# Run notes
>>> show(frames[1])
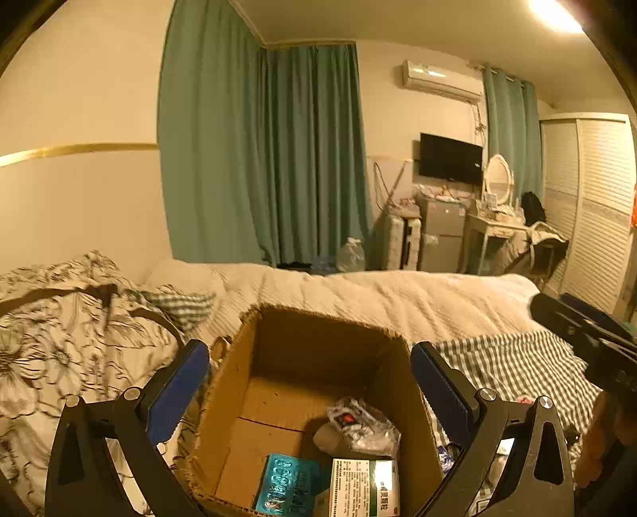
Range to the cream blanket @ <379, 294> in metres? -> 0.624 m
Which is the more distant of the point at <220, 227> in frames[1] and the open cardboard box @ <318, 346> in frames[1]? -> the point at <220, 227> in frames[1]
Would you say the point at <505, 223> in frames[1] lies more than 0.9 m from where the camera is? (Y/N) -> Y
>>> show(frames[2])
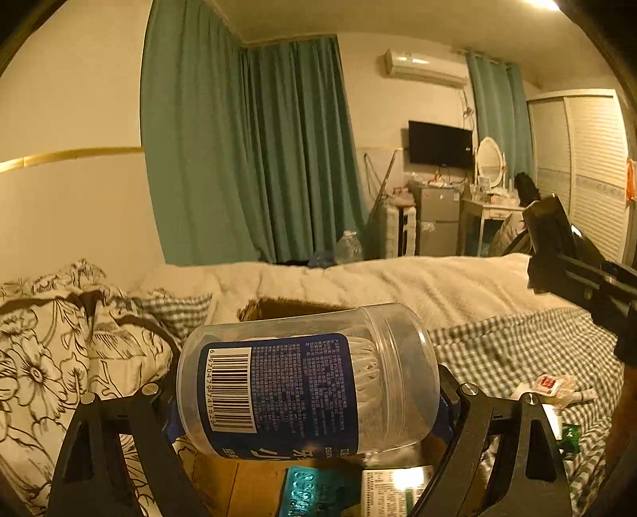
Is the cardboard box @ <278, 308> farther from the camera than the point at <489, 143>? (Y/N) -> N
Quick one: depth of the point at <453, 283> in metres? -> 0.531 m
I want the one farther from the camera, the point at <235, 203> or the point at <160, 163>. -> the point at <235, 203>
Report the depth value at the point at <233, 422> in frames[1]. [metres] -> 0.275 m
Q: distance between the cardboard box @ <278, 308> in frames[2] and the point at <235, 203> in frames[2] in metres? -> 1.481 m
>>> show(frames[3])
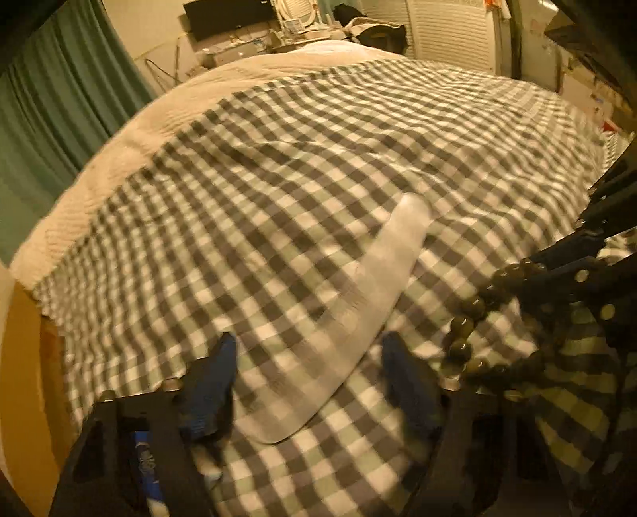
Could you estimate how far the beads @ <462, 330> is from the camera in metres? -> 0.092 m
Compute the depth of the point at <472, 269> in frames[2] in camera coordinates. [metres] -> 0.565 m
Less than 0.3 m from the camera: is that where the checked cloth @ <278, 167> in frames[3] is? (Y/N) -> Y
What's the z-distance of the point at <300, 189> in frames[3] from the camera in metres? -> 0.152 m
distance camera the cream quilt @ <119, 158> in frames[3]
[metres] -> 0.236 m
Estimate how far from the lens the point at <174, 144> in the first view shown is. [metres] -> 0.801 m
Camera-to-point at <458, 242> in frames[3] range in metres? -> 0.115 m
